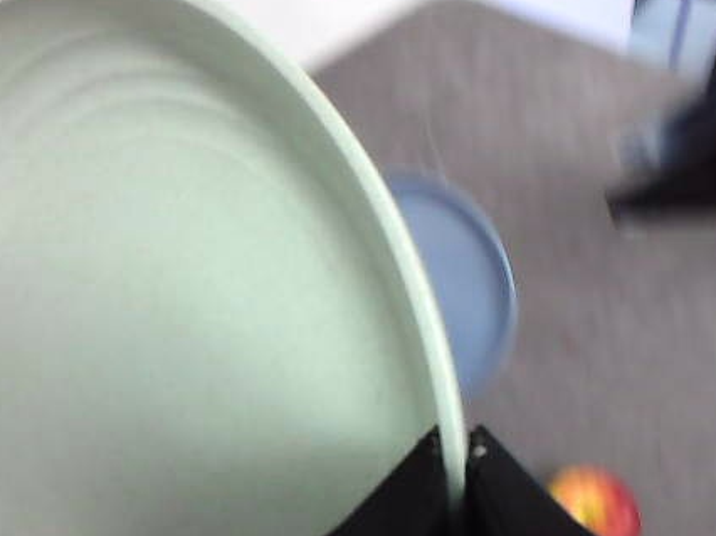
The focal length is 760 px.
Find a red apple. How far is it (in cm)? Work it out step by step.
Location: (597, 508)
Edges: (560, 470), (641, 533)
Size in the image = √((641 − 560)² + (533 − 470)²) = 103 px
Real size ≈ 7.3 cm
Distance from the camera = focal length × real size ÷ size in the image = 760 × 7.3 ÷ 103 = 53.9 cm
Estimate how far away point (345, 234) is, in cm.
15.1
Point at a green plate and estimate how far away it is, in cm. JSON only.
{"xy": [145, 281], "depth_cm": 17.1}
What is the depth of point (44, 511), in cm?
18.6
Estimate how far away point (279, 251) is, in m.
0.158
